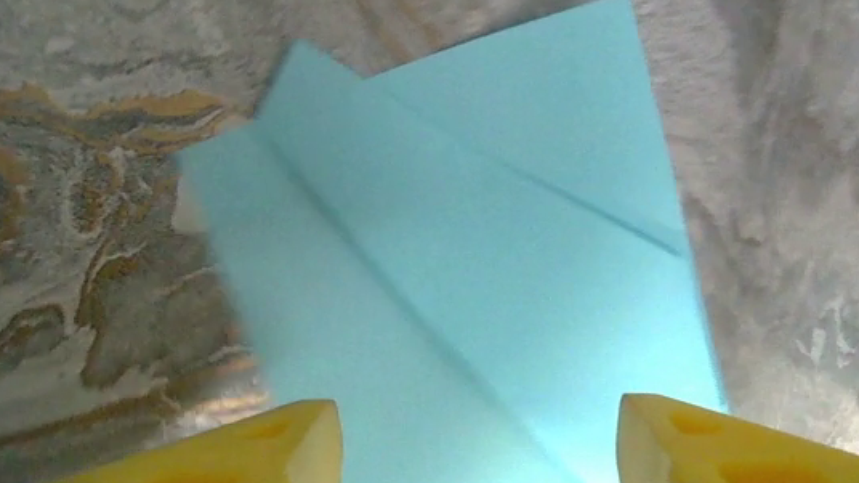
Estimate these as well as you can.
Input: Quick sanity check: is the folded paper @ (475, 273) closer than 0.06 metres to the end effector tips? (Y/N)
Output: Y
